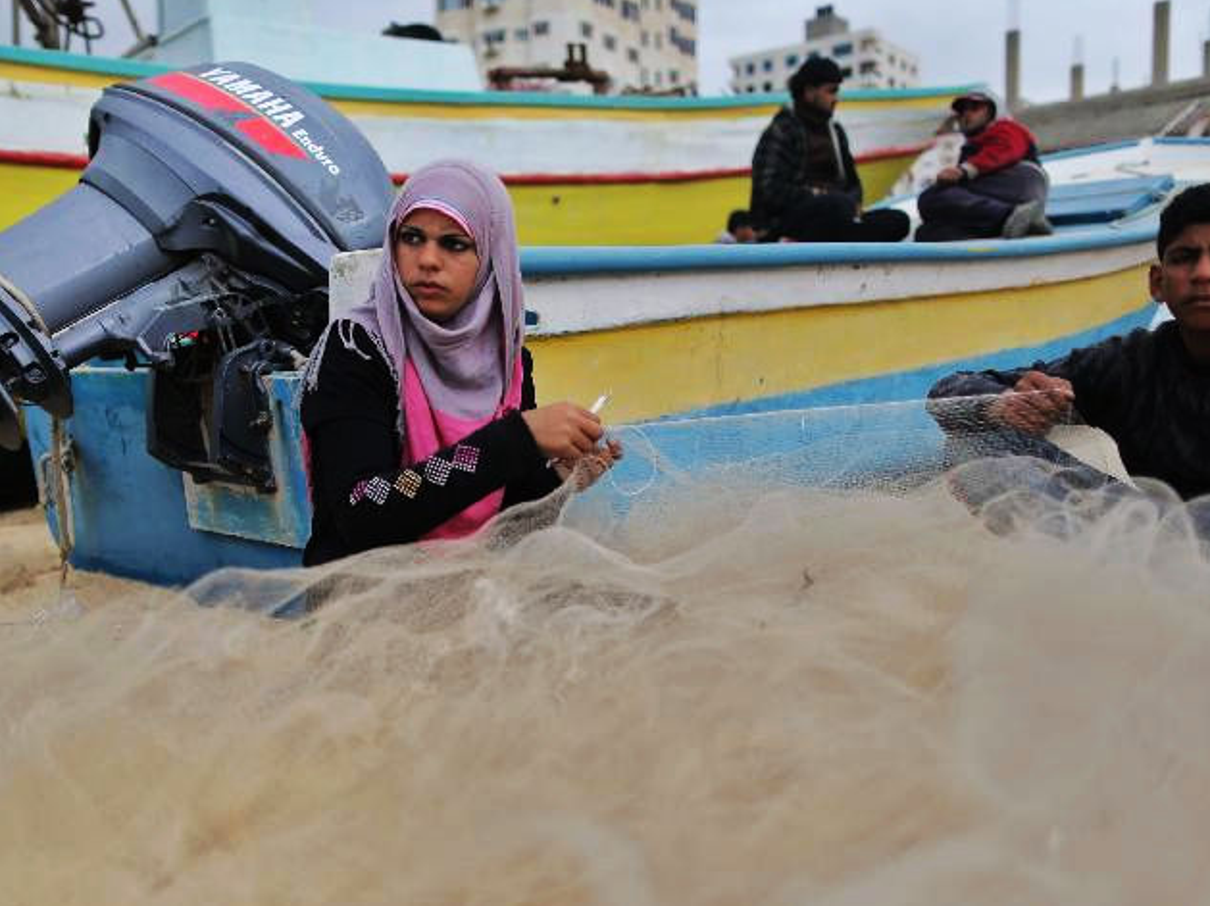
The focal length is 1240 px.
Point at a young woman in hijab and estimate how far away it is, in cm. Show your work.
Position in the image: (435, 383)
Endpoints: (408, 541), (470, 164)
Size in pixels = √((470 - 408)² + (541 - 164)²) = 382 px
Actual size ≈ 76.1 cm
Depth = focal length × actual size / size in pixels = 1240 × 76.1 / 382 = 247.0 cm
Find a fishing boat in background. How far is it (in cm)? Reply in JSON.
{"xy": [693, 351], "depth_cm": 385.2}
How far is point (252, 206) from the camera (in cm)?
314.3
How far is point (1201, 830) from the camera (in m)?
1.403
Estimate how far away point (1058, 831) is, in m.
1.388
